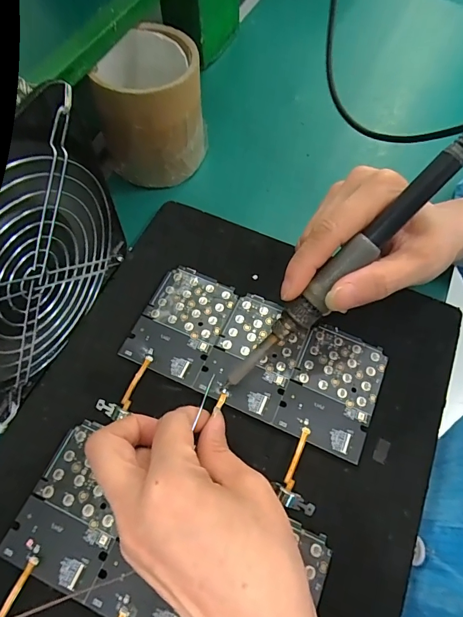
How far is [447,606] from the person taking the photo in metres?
0.232

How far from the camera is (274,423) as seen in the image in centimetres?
24.8

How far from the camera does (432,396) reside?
0.262 meters

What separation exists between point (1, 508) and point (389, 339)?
0.266m

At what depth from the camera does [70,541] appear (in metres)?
0.216

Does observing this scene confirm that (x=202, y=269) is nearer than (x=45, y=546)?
No

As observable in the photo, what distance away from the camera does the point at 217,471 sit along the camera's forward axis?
202 millimetres

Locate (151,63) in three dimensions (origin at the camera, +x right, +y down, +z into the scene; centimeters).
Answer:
(-6.6, -20.2, 32.5)

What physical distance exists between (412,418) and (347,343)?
0.062 metres

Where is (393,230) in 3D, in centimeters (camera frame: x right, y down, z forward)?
(8.5, -4.1, 20.6)

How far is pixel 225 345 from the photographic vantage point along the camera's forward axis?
0.270 metres

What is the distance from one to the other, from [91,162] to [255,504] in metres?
0.205

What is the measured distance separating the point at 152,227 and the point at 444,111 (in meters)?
0.415

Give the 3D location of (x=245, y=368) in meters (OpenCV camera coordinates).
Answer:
(0.009, 0.037, 0.244)

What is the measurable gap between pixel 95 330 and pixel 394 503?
22.0cm

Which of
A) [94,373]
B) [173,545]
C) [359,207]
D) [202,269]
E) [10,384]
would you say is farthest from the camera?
[202,269]

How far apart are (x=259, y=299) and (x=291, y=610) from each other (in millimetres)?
181

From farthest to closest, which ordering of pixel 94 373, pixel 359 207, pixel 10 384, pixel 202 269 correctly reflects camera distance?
pixel 202 269, pixel 94 373, pixel 10 384, pixel 359 207

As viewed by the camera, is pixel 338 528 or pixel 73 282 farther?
pixel 73 282

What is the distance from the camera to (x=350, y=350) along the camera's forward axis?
27.0 cm

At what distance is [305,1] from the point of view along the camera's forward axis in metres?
0.464

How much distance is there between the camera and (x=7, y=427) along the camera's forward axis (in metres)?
0.248

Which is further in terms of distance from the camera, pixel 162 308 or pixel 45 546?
pixel 162 308
